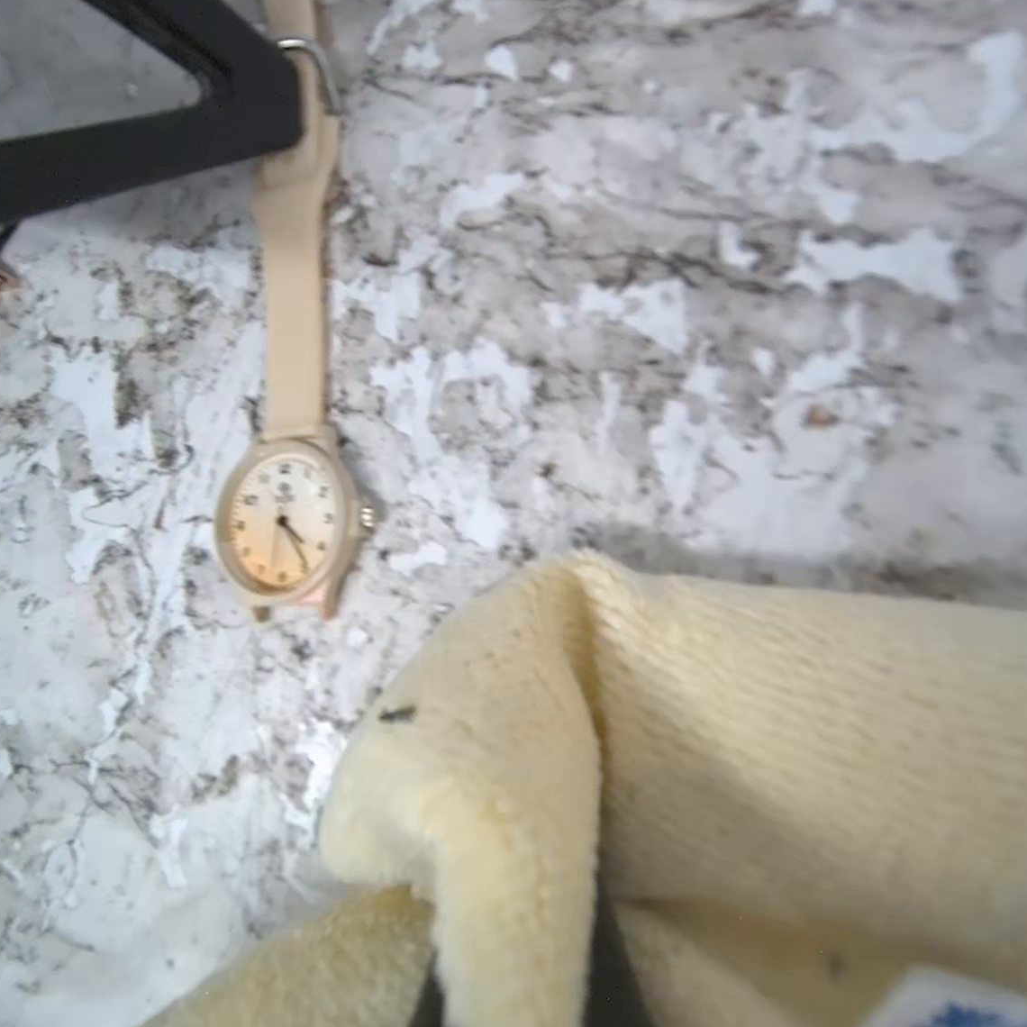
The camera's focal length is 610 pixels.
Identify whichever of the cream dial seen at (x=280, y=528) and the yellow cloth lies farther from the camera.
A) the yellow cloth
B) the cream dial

B

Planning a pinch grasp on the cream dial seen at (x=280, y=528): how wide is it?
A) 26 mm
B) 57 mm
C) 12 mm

A

